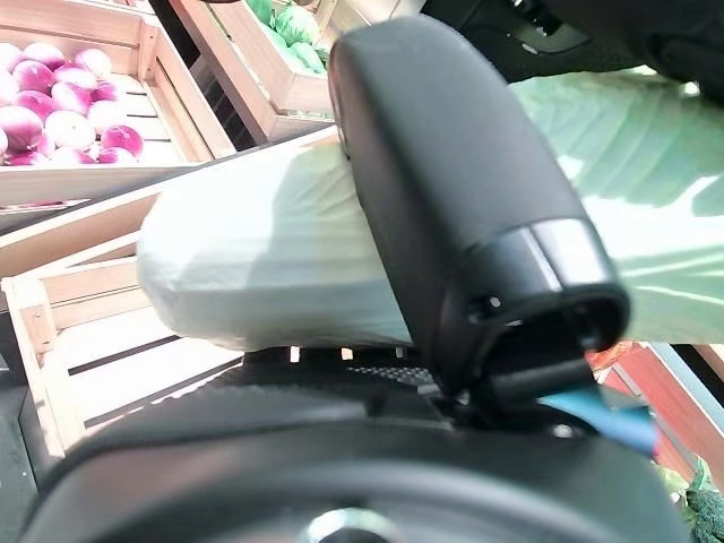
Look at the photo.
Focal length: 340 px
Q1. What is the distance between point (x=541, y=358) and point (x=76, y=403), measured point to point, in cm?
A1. 53.6

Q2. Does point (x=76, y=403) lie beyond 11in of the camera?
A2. yes

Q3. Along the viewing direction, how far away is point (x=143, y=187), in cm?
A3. 49.8

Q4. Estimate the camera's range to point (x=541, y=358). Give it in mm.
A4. 56

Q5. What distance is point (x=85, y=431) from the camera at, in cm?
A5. 39.9

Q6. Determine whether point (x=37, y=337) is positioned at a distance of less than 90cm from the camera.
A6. yes

